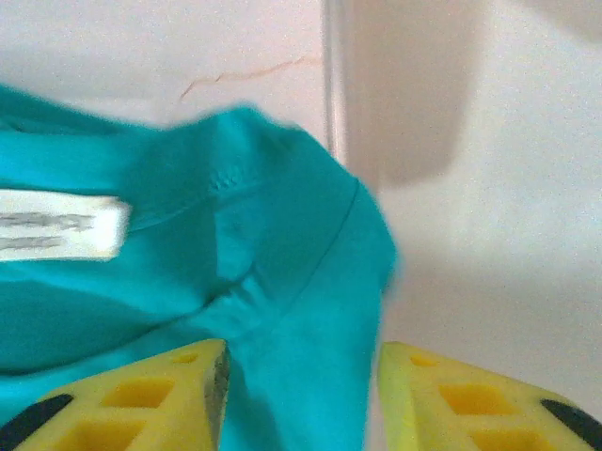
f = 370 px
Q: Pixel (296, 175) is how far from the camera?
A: Approximately 0.154 m.
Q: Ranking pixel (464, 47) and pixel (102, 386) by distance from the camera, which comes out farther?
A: Pixel (464, 47).
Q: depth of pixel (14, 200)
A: Approximately 0.122 m.
